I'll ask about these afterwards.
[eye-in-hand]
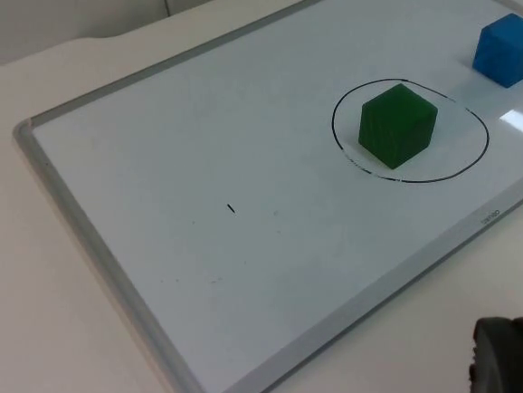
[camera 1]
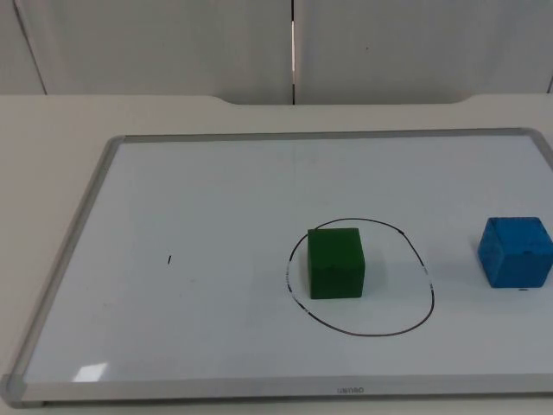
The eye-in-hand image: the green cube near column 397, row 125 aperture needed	0.073 meters.
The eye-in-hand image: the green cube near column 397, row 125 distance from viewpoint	0.499 meters.
